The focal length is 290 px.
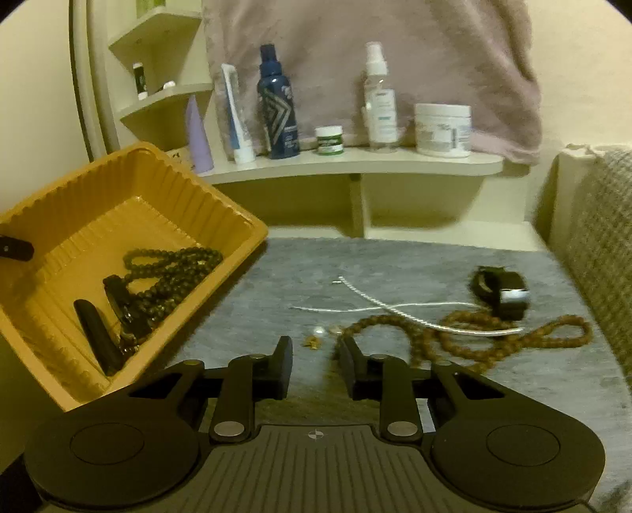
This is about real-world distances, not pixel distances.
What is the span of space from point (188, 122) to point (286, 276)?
0.257 m

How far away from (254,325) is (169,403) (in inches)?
7.24

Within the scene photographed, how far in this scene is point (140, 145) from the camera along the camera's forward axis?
0.978 feet

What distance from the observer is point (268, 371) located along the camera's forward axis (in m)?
0.089

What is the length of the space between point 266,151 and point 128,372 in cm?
32.1

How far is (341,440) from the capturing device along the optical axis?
0.054 meters

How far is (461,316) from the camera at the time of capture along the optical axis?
204 millimetres

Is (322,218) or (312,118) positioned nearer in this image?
(312,118)

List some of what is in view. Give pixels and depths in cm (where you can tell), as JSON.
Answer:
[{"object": "woven cushion", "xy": [596, 245]}, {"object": "tray", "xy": [51, 205]}, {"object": "cream shelf", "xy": [355, 163], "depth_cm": 28.4}, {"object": "brown bead necklace", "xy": [474, 339]}, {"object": "black band", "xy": [502, 292]}, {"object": "grey mat", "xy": [395, 260], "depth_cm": 29.5}]

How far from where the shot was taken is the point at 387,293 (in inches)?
10.05

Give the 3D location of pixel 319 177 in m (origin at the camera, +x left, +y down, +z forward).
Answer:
(-0.008, -0.133, 0.394)

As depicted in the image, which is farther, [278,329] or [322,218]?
[322,218]

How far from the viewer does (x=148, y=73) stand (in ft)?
1.141

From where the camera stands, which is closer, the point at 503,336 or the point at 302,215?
the point at 503,336

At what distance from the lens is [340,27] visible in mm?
261

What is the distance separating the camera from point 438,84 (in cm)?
27.1

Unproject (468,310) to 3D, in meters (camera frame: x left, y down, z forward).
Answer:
(-0.128, 0.030, 0.219)

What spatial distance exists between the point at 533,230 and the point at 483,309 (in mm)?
211
